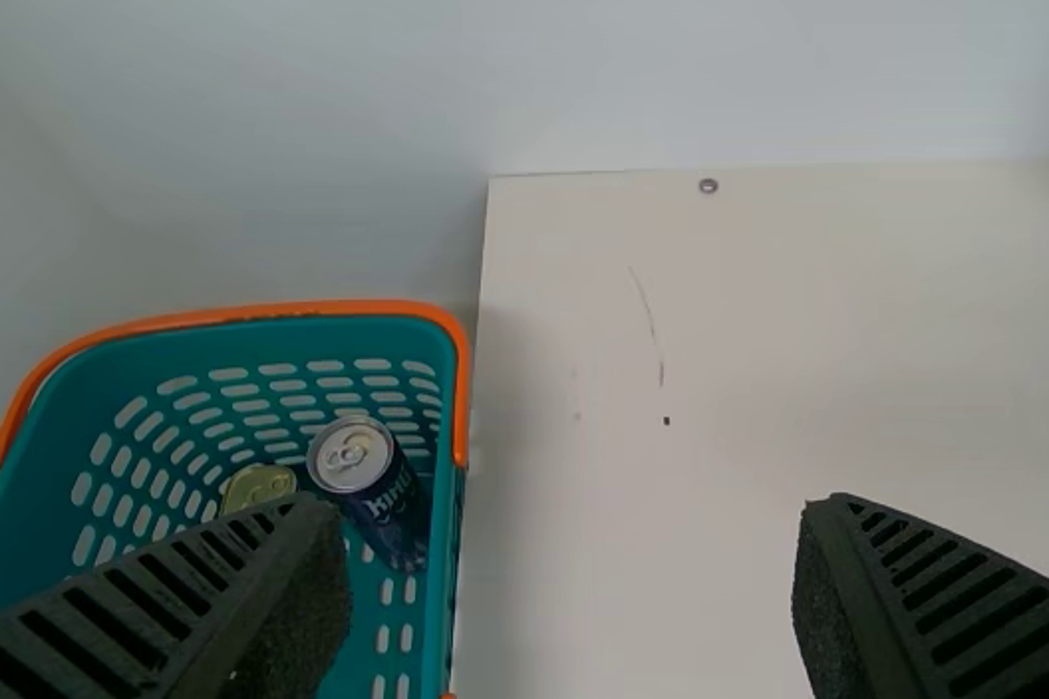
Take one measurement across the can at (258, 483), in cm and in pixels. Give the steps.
Real span ≈ 5.4 cm
Edges: (225, 494), (292, 473)
Span in the image = √((292 − 225)² + (494 − 473)²) = 70 px
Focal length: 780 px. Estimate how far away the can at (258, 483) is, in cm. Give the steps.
Depth = focal length × real span ÷ span in the image = 780 × 5.4 ÷ 70 = 60.2 cm
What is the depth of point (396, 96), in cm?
54.3
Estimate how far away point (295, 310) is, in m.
0.51
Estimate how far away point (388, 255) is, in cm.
67.8
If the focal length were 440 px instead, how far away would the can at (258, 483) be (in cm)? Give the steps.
Depth = focal length × real span ÷ span in the image = 440 × 5.4 ÷ 70 = 33.9 cm
